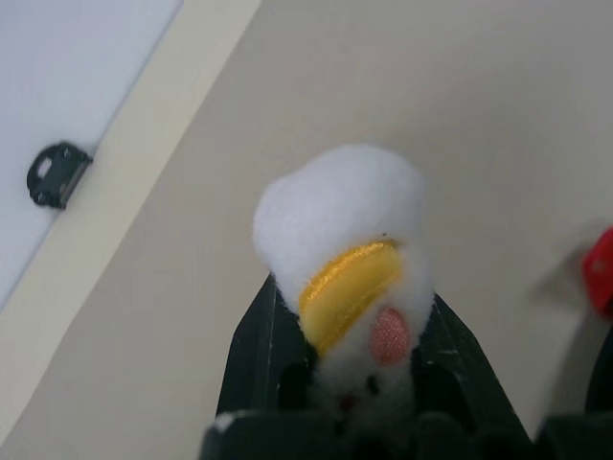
How far into the scene is the white charm near 340,250, counting from the camera? Answer in meters. Answer in JSON.

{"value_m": 0.062}

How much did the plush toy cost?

The photo can't show what the toy cost.

Compute the depth of the point at 371,200 in camera coordinates. Answer in meters. Answer in JSON.

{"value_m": 0.066}

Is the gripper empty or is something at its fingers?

Something is at its fingers.

If you stretched a string from the point at 410,409 straight to the white charm near 340,250, how long would it be? Answer in meters. Answer in JSON.

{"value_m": 0.031}

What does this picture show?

A close view of a small white plush toy with a yellow patch and a pink spot at a dark gripper, above a plain beige surface, with a red object at the right edge and a small black object at the left.

